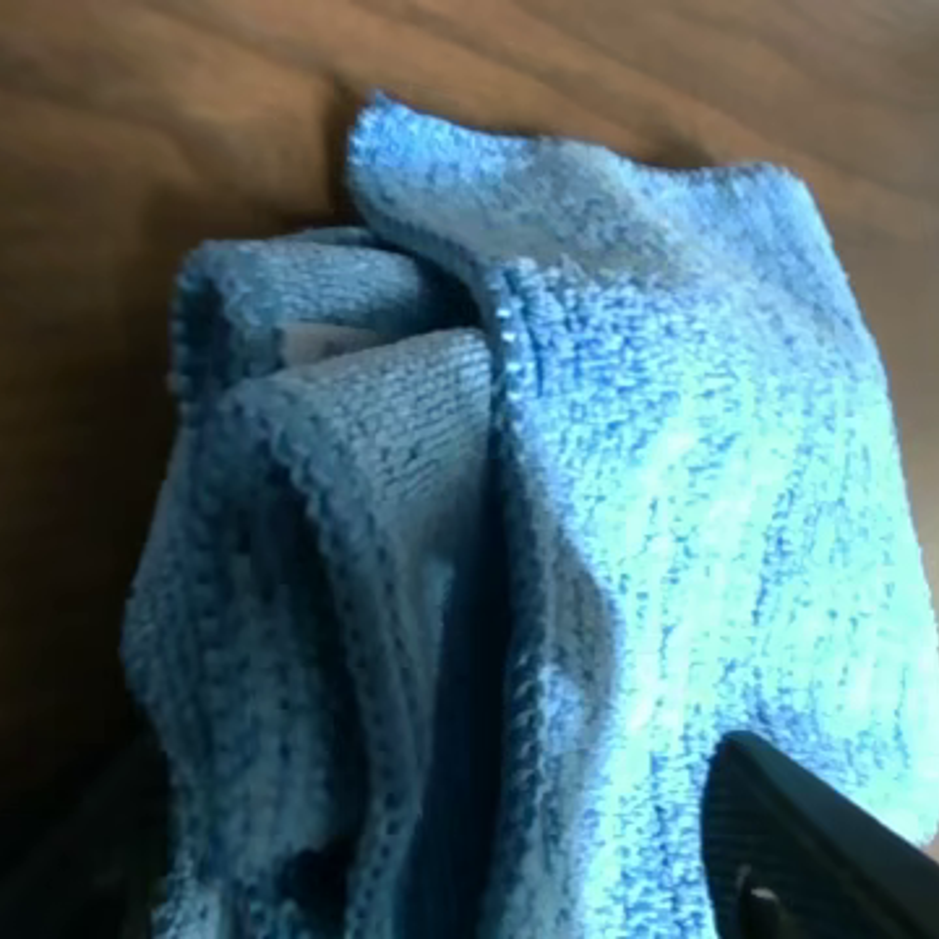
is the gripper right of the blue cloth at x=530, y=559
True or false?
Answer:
false
